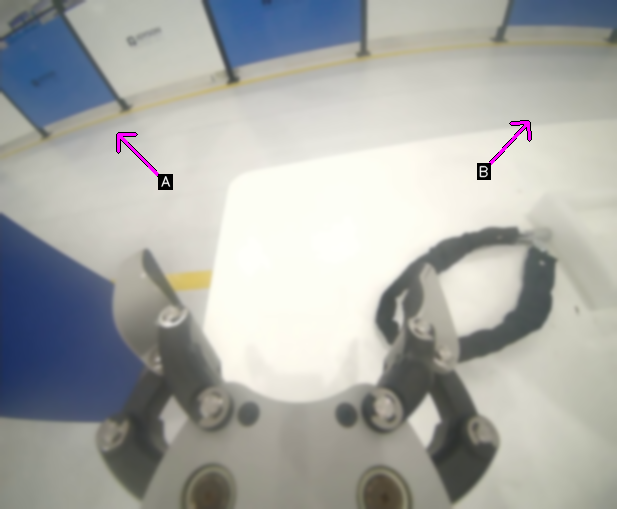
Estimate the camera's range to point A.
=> 2.41m
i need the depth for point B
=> 1.47m
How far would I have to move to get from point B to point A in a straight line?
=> 3.73m
